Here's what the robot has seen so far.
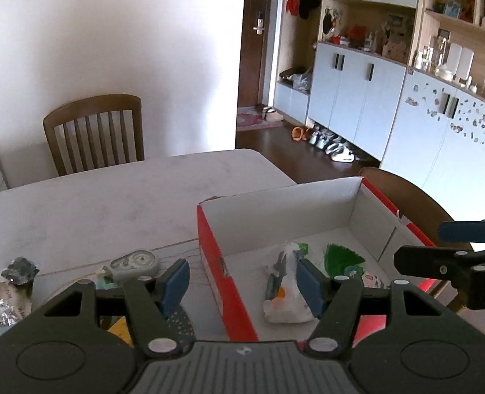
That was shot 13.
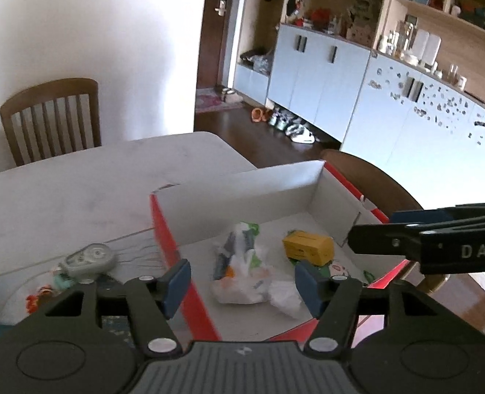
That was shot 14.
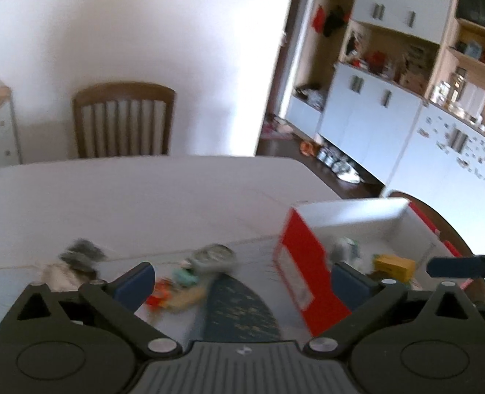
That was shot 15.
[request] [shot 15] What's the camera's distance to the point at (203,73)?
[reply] 109.6cm
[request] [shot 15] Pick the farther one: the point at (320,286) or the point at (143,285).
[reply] The point at (320,286)
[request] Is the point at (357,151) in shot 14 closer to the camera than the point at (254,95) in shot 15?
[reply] No
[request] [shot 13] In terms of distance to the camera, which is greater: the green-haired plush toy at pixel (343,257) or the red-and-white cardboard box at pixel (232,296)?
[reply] The green-haired plush toy
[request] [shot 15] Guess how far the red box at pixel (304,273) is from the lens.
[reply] 32.9cm
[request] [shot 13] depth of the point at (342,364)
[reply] 5.1cm
